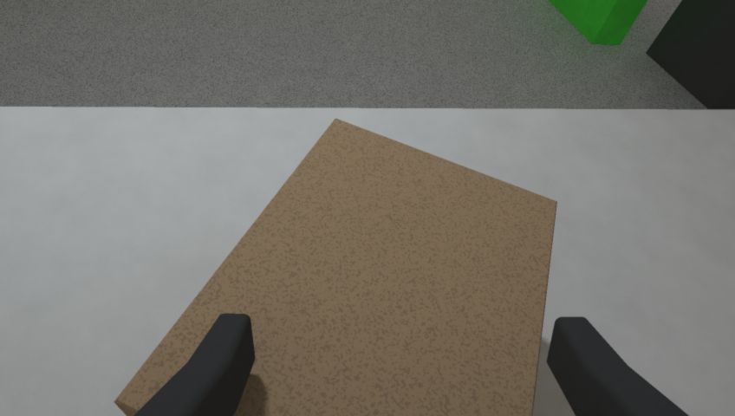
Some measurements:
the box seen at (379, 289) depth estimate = 166 millimeters.
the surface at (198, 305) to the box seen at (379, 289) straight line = 66 millimeters.
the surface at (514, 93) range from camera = 1912 millimeters.
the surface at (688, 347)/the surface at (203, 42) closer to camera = The surface at (688, 347).
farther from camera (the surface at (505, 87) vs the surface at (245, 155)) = The surface at (505, 87).
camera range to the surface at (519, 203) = 209 millimeters.
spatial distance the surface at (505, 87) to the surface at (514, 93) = 51 millimeters.
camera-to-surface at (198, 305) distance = 150 millimeters.
